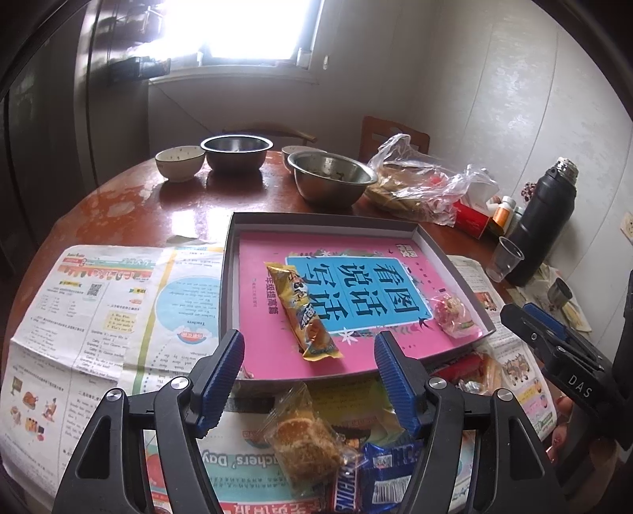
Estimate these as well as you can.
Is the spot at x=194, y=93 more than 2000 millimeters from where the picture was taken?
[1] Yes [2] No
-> 2
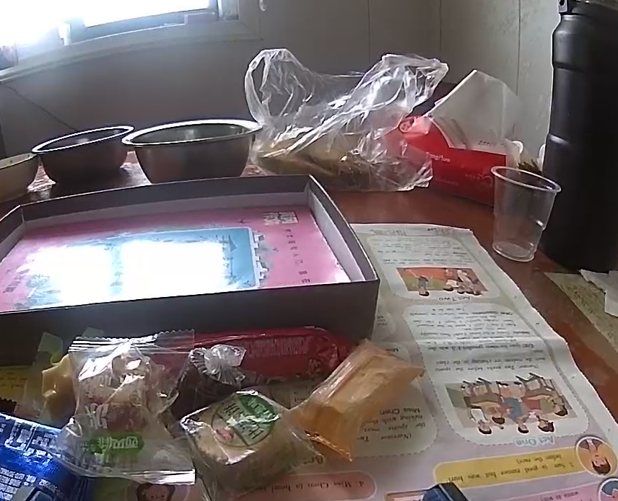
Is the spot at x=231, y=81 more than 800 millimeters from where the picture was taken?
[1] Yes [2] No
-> 1
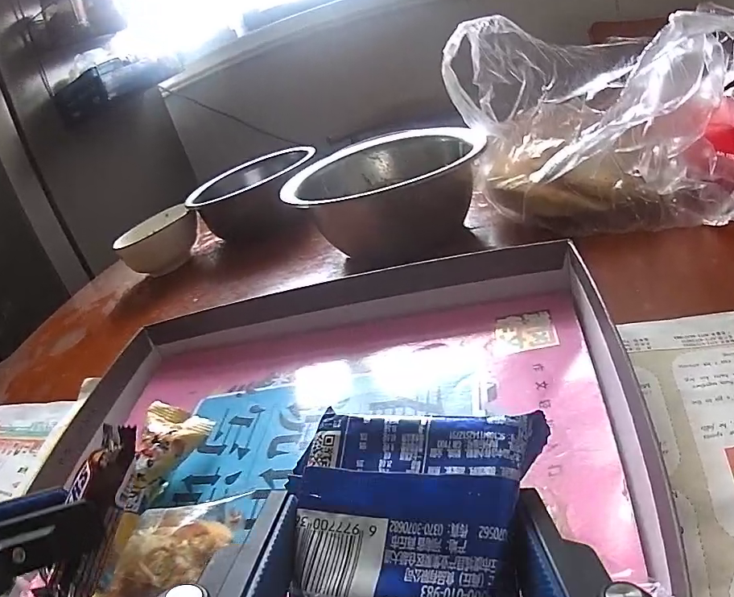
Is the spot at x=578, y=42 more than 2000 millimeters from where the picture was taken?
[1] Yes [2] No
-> 2
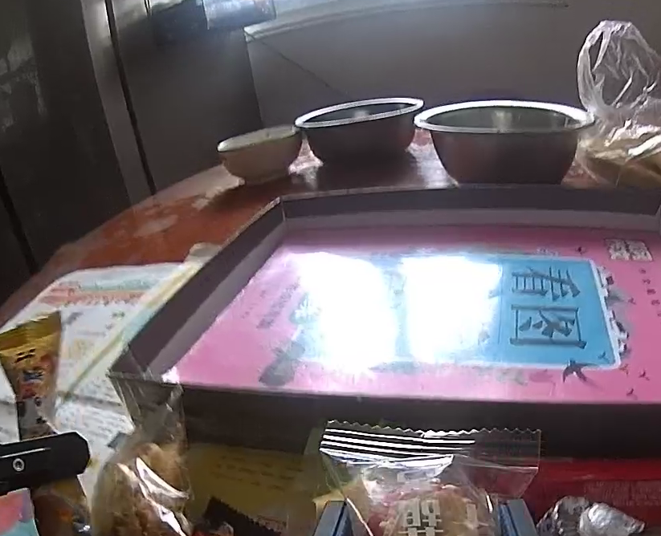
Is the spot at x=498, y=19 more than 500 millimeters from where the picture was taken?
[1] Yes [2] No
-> 1
